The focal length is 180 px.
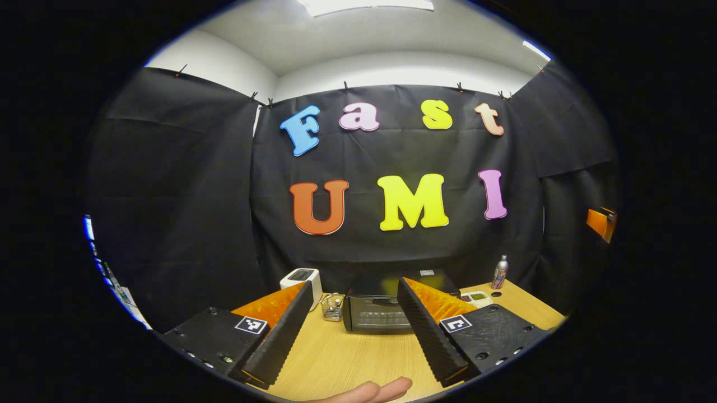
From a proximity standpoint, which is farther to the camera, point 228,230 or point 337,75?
point 337,75

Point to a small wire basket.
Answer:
[333, 307]

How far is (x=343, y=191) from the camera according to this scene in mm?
858

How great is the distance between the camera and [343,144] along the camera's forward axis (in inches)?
35.20

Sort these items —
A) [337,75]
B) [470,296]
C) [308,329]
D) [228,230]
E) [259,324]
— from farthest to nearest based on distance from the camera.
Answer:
[337,75], [228,230], [470,296], [308,329], [259,324]

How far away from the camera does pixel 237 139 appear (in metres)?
0.758

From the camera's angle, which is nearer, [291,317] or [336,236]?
[291,317]

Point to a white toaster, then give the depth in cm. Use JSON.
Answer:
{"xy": [300, 276], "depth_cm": 62.5}

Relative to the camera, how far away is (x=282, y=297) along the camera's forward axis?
105 mm

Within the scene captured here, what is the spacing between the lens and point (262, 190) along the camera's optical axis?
0.855 metres

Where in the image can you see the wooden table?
(341, 358)

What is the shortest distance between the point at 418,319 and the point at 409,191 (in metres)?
0.772

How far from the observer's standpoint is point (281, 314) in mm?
82

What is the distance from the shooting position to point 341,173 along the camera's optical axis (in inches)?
34.64

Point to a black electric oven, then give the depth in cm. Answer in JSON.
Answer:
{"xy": [374, 313], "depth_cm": 41.5}

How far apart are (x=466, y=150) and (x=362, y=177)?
1.889 ft

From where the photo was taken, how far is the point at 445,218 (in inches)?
30.00

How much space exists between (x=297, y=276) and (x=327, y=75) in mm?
1738

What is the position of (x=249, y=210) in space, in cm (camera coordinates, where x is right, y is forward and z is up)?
(-56.5, 82.4, -3.0)

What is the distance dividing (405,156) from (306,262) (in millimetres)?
782

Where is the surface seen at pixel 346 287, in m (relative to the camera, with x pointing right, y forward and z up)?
(-0.050, 0.789, -0.456)
